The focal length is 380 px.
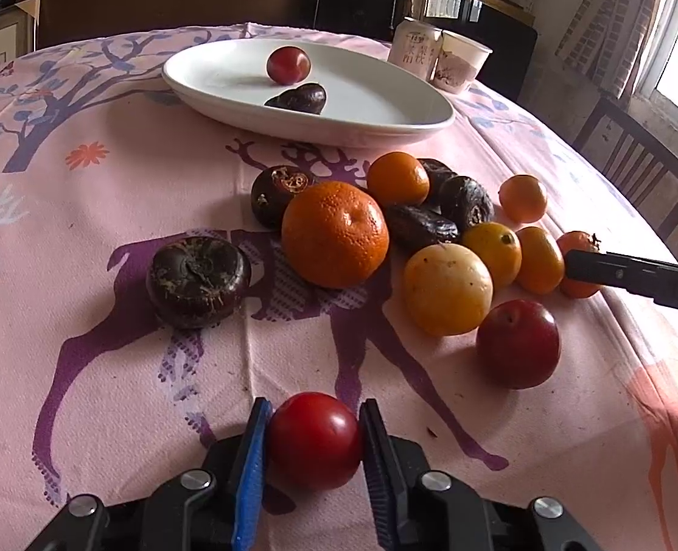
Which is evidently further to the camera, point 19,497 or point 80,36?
point 80,36

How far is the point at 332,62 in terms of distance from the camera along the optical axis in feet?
1.252

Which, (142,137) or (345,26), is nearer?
(142,137)

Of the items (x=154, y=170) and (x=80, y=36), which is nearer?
(x=154, y=170)

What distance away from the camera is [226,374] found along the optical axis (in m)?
0.130

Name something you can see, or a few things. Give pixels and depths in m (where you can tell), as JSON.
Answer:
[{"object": "small red tomato", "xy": [313, 440], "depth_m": 0.095}, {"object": "white oval plate", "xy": [380, 120]}, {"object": "dark water chestnut", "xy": [297, 98]}, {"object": "dark red plum", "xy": [518, 343], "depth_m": 0.137}, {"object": "lone chestnut", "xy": [198, 280], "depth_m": 0.131}, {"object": "chair", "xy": [635, 168]}]

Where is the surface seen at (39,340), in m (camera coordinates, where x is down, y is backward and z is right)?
(0.023, -0.115, -0.122)

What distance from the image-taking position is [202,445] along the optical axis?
109 mm

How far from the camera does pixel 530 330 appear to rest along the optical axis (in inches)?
5.38

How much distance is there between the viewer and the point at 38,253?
0.143 meters

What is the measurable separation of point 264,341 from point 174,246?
5.2cm

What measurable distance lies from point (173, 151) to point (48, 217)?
3.62 inches

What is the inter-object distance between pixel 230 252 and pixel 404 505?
11.0 cm

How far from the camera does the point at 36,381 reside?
0.341ft

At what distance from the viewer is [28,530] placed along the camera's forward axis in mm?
67

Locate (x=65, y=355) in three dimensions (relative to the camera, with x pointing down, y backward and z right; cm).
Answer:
(2.8, -11.5, -10.6)

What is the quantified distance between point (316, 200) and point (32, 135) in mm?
259

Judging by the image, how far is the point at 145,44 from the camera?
1.296 ft
